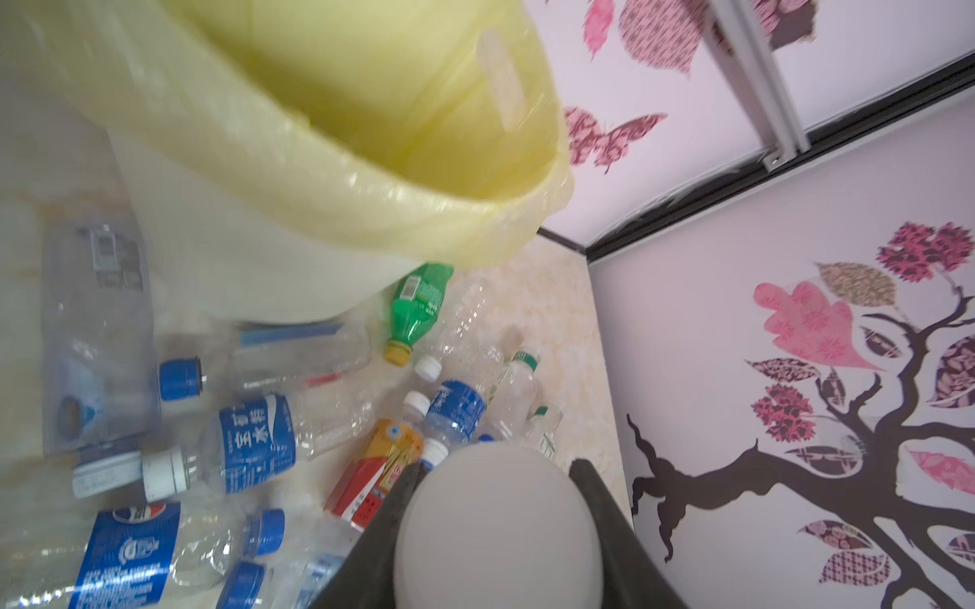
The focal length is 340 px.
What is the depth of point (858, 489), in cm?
48.8
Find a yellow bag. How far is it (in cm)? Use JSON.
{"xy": [374, 117], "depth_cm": 37.6}
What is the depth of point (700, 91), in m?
0.514
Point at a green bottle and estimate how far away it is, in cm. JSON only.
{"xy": [418, 301], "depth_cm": 41.0}
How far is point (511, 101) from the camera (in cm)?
29.0
